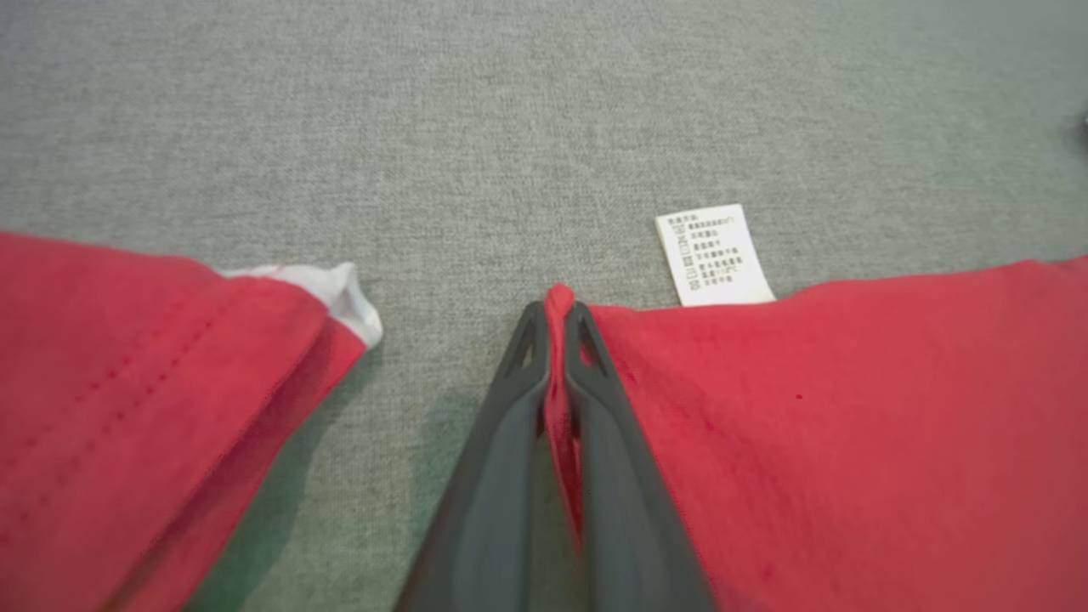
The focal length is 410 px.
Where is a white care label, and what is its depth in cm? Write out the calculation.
Position in the image: (714, 256)
Opposite edges: (699, 208), (728, 303)
Span in the image = sqrt((728 - 699)**2 + (303 - 208)**2) = 99 px
Real span ~ 3.0 cm
Depth = focal length * real span / span in the image = 410 * 3.0 / 99 = 12.4 cm
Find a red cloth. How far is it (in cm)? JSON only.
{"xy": [850, 443], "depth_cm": 9.9}
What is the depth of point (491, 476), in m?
0.062
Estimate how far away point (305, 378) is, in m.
0.072
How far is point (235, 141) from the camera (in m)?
0.111
